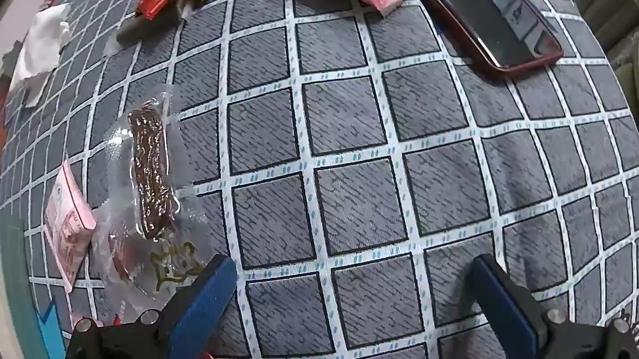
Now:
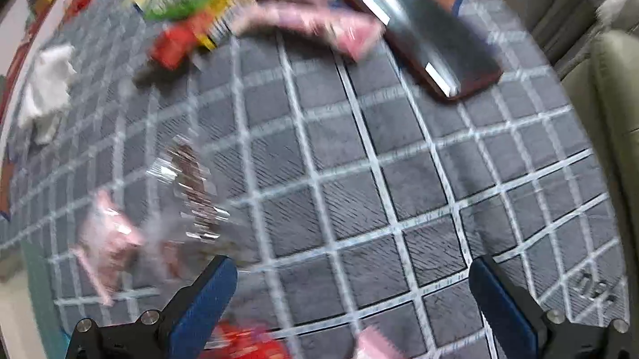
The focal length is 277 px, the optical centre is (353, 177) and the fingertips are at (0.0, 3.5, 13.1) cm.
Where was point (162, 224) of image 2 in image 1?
[119, 209]
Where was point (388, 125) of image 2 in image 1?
[419, 99]
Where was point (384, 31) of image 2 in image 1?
out of view
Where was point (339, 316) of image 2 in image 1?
[324, 354]
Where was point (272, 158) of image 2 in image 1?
[256, 133]
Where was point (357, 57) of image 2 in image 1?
[383, 10]
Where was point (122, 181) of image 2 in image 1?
[89, 151]
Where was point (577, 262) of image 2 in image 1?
[620, 300]
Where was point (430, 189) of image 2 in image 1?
[469, 193]
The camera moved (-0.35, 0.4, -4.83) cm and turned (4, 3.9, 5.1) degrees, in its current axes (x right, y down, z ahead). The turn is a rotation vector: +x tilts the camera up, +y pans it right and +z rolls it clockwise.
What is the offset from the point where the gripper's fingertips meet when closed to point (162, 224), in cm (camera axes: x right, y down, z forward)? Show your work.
Same point in image 1: (119, 209)
Lens distortion: too large to triangulate
Depth ≈ 14.9 cm
Right of the camera ≈ -12.6 cm
Down from the camera ≈ 3.1 cm
Offset = (right, down, depth) - fingertips = (-12.6, 3.1, 14.9) - (0.0, 3.5, 13.1) = (-12.6, -0.4, 1.8) cm
Between the fingers? no
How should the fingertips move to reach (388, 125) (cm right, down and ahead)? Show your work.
Same point in image 1: (419, 99)
Lens distortion: small
Without the rotation = (419, 99) rotated by (-4, -3.9, -5.1) degrees = (392, 116)
Disparity in y = 116 - 125 = -9 px, too small to triangulate
Depth ≈ 17.5 cm
Right of the camera = (x - centre x) * depth / focal length = (388 - 353) * 17.5 / 277 = 2.2 cm
Down from the camera = (y - centre y) * depth / focal length = (125 - 177) * 17.5 / 277 = -3.3 cm
Offset = (right, down, depth) - fingertips = (2.2, -3.3, 17.5) - (0.0, 3.5, 13.1) = (2.2, -6.8, 4.4) cm
Between the fingers? no
